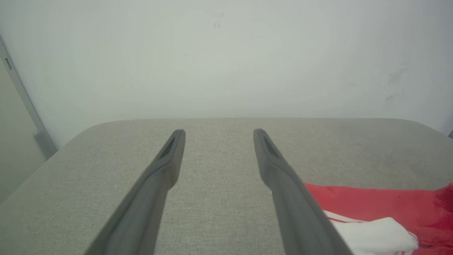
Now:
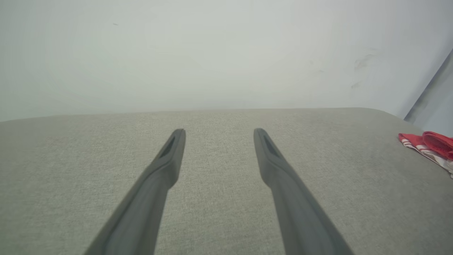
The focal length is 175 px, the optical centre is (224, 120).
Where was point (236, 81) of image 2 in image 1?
[274, 95]
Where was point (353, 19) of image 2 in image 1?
[383, 38]
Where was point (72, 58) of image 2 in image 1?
[154, 79]
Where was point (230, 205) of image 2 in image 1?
hidden
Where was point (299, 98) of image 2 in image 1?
[332, 109]
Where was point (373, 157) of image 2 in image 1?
[390, 158]
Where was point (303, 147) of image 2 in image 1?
[328, 147]
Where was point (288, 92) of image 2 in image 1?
[321, 104]
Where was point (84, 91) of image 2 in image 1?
[160, 103]
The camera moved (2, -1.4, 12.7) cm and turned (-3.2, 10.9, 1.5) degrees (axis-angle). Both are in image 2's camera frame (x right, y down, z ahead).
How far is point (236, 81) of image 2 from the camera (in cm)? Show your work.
In image 1: (274, 95)
Lens distortion: small
With the camera's turn undone = (274, 95) rotated by (3.2, -10.9, -1.5) degrees = (239, 85)
Parallax in y = 85 - 81 = 4 px, too small to triangulate
Depth ~ 56.8 cm
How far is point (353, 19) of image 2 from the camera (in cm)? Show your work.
In image 1: (383, 38)
Lens distortion: too large to triangulate
Depth ~ 55.0 cm
